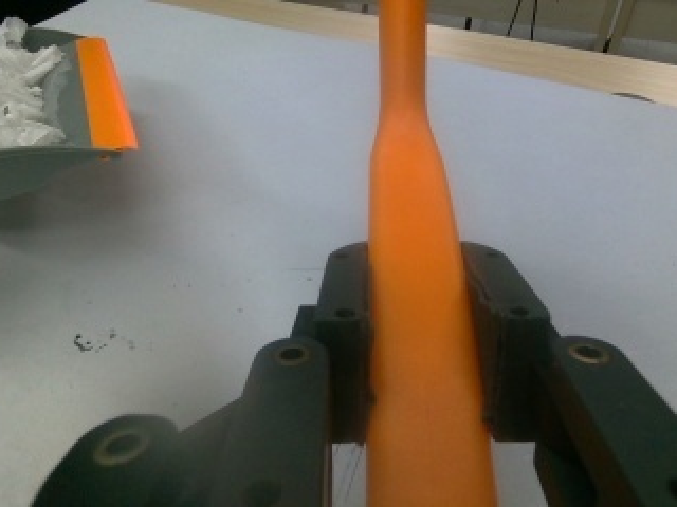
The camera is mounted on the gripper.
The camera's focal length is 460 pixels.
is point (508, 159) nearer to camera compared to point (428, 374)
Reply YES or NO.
NO.
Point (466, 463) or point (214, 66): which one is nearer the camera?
Point (466, 463) is the nearer one.
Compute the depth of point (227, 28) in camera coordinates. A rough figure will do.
Somewhere near 0.43m.
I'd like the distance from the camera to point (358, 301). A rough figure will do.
About 0.09m from the camera.
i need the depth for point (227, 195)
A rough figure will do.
It's about 0.27m away.
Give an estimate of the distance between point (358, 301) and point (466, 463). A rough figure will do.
roughly 0.03m
